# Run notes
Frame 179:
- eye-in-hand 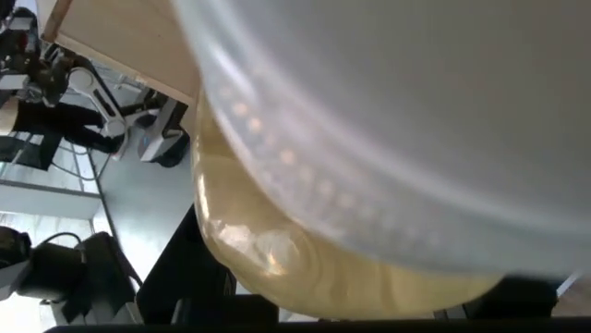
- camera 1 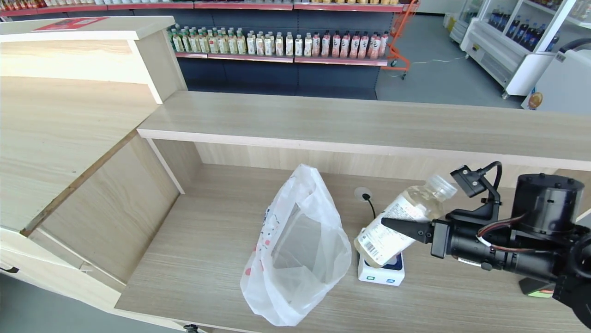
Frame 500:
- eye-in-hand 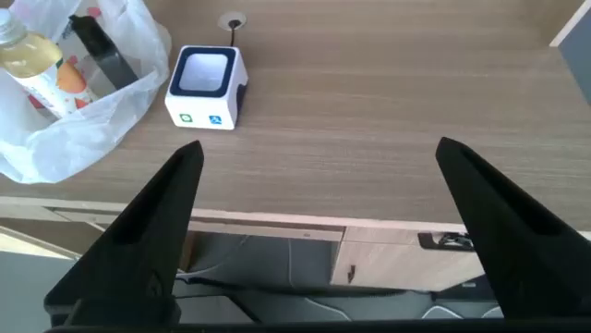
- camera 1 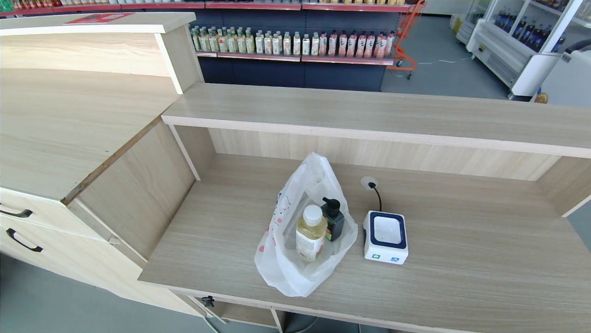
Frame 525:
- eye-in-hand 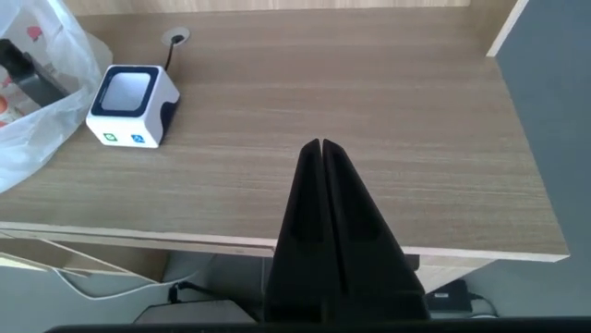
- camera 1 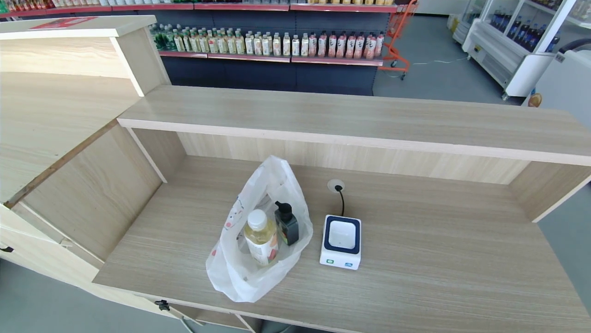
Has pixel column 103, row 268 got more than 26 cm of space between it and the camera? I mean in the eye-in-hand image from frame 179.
Yes.
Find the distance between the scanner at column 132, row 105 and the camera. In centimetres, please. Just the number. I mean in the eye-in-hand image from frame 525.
41.4
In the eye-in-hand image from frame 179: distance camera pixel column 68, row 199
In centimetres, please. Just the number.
255.6
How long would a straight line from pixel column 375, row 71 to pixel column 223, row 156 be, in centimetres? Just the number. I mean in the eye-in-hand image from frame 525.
28.3
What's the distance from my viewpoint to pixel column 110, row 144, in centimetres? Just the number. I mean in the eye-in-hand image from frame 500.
42.8
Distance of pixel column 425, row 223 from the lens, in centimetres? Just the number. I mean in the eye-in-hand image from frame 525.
36.1
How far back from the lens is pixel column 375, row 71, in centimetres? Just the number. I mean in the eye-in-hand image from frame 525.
49.9
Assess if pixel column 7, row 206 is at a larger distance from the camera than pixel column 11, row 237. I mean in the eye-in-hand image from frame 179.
Yes.
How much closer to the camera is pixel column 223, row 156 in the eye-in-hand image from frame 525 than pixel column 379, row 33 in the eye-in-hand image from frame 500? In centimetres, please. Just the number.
12.3
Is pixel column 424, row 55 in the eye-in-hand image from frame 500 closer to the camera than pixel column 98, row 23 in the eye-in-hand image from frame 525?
Yes.
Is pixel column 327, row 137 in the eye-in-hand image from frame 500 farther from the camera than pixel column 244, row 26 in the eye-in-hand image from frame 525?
No.
